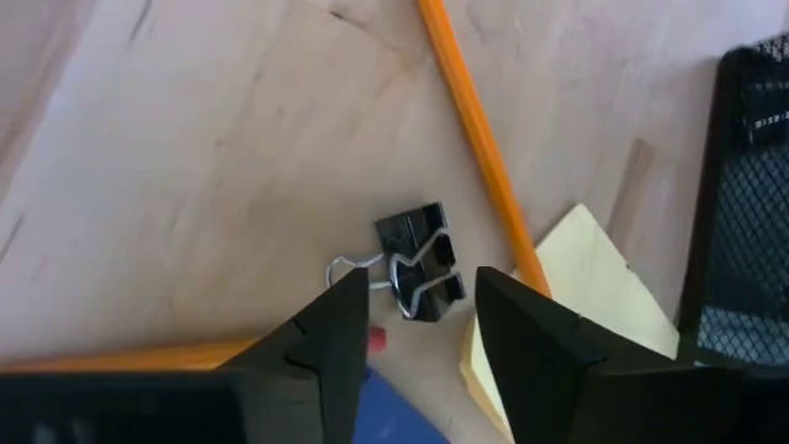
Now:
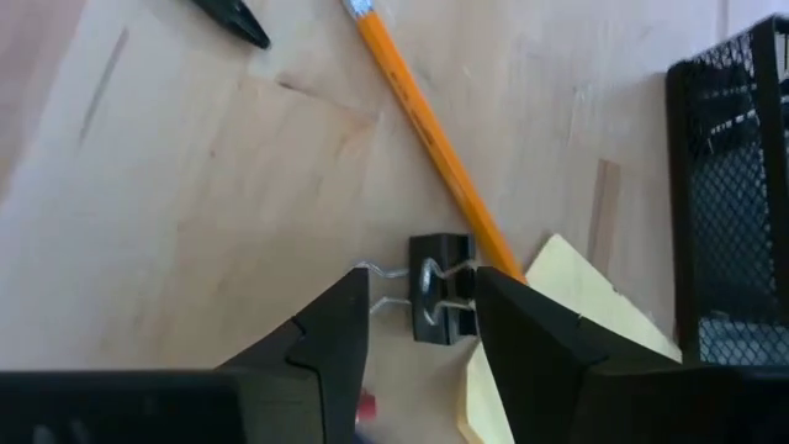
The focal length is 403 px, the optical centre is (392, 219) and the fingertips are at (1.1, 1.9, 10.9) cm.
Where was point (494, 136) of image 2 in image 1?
[535, 100]
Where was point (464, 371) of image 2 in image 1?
[471, 323]
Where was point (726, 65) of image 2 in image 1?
[785, 58]
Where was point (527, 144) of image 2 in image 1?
[566, 113]
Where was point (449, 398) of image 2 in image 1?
[455, 343]
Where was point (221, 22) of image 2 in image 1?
out of view
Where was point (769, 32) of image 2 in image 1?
out of view
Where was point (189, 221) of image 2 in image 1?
[226, 148]
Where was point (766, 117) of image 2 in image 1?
out of view
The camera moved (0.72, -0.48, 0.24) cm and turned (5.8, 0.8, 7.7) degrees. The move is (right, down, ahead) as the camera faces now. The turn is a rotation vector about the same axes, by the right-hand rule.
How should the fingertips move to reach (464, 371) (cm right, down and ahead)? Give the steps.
In image 1: (471, 323)
Lens distortion: small
With the camera's turn undone = (471, 323) rotated by (-5.8, -0.8, -7.7) degrees = (484, 356)
Disparity in x = 484 - 464 = 20 px
Pixels from centre = 484 - 392 = 92 px
Depth = (focal length × move right - pixels from centre × move ahead) / disparity = (403 × 0.72 - 92 × 0.24) / 20 = (290.16 - 22.08) / 20 = 268.08 / 20 = 13.4 cm
Right of the camera = (x - centre x) × depth / focal length = (464 - 392) × 13.4 / 403 = 2.4 cm
Down from the camera = (y - centre y) × depth / focal length = (371 - 219) × 13.4 / 403 = 5.1 cm
From the fingertips = (right, down, depth) - fingertips = (2.4, 5.1, 13.4) - (1.1, 1.9, 10.9) = (1.3, 3.2, 2.5) cm
Between the fingers? no
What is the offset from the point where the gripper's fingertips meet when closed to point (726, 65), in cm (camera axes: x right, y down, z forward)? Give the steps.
In image 1: (785, 58)
Lens distortion: small, but the shift is too small to rely on once the turn is undone
Depth ≈ 15.0 cm
Right of the camera ≈ 12.6 cm
Down from the camera ≈ -5.8 cm
From the fingertips = (right, down, depth) - fingertips = (12.6, -5.8, 15.0) - (1.1, 1.9, 10.9) = (11.5, -7.7, 4.1) cm
Between the fingers? no
